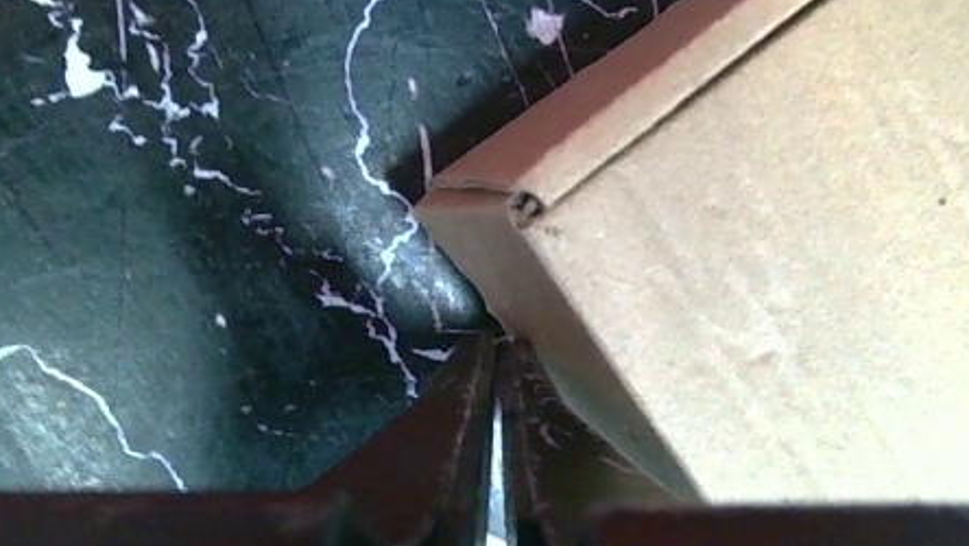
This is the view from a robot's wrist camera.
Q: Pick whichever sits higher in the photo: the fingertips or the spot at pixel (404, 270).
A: the spot at pixel (404, 270)
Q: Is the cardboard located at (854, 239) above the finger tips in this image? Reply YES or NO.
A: YES
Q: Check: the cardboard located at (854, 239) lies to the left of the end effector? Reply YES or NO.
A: NO
